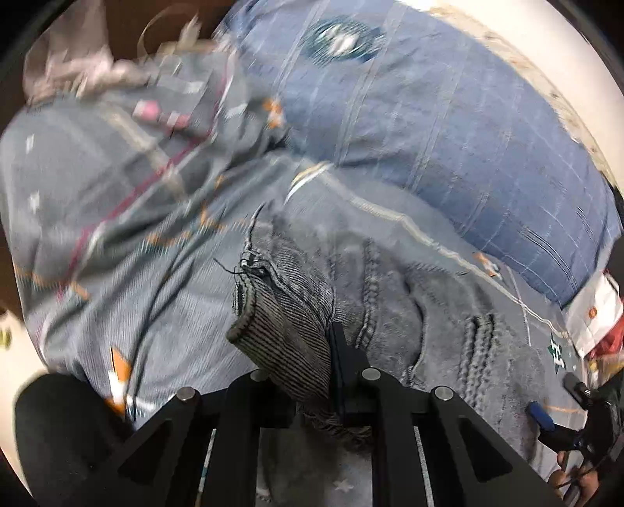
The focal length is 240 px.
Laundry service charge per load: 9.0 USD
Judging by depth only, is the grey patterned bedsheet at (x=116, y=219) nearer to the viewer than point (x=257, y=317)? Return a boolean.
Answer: false
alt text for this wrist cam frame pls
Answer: A black gripper holds a dark grey ribbed garment over a grey patterned sheet, with a blue pillow behind it.
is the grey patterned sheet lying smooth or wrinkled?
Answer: The sheet is wrinkled and bunched up.
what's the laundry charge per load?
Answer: 9.0 USD
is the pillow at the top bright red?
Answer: No, it's blue.
